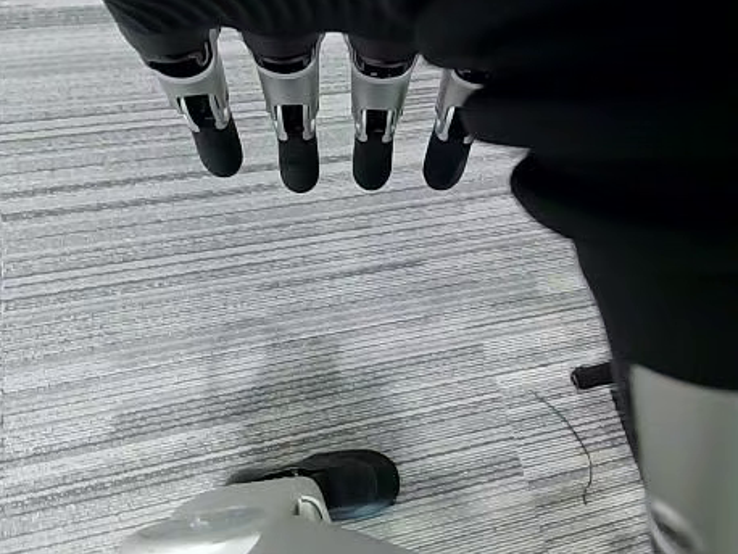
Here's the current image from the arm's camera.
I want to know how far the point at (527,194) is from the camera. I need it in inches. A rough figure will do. 3
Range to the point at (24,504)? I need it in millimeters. 455
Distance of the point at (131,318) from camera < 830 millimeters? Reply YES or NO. YES
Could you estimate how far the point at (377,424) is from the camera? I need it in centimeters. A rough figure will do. 54
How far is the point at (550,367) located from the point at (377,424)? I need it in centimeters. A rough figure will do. 21
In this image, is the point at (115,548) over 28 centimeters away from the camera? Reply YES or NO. YES
